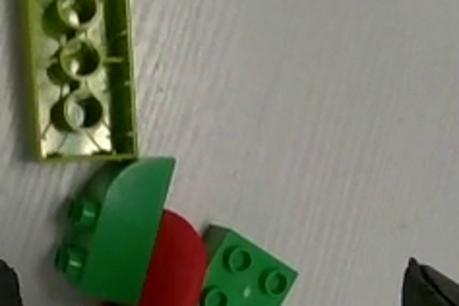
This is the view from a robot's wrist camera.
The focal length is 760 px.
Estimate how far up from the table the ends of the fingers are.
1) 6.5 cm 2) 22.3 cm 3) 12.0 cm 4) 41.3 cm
3)
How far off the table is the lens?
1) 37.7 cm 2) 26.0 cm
2)
